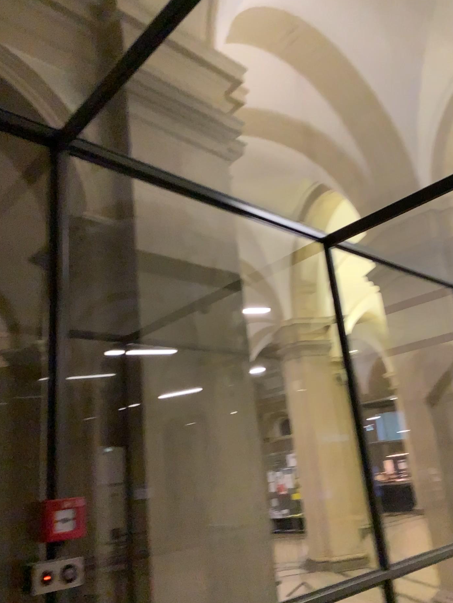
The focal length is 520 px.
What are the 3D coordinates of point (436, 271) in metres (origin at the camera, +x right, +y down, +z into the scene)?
(1.71, -0.24, 4.27)

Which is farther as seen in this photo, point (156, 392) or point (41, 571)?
point (156, 392)

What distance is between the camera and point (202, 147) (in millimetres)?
2564

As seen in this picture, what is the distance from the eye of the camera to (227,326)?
3192mm

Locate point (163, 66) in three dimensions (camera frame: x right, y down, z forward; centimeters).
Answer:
(-24, -90, 199)

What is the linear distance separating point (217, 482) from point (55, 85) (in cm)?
208

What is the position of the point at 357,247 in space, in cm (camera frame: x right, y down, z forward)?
(94, -39, 375)

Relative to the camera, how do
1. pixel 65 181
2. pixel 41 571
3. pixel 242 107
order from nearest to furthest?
1. pixel 41 571
2. pixel 242 107
3. pixel 65 181

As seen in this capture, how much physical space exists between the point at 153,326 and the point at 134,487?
0.87 meters

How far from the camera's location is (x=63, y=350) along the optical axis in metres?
2.93

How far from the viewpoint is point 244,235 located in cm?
347

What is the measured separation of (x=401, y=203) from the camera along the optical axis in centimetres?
324

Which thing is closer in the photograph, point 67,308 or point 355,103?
point 355,103

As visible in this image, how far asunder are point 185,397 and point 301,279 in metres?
1.20

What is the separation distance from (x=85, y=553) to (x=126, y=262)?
1498 millimetres

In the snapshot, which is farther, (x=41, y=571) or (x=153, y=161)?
(x=153, y=161)

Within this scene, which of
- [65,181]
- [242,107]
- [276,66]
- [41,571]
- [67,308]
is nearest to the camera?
[41,571]

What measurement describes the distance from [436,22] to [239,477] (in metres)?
2.36

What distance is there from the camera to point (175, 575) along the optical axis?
2.54 metres

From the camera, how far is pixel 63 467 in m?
2.70

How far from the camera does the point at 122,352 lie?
9.31 ft

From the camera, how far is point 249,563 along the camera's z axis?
283 cm

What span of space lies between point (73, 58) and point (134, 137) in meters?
0.53
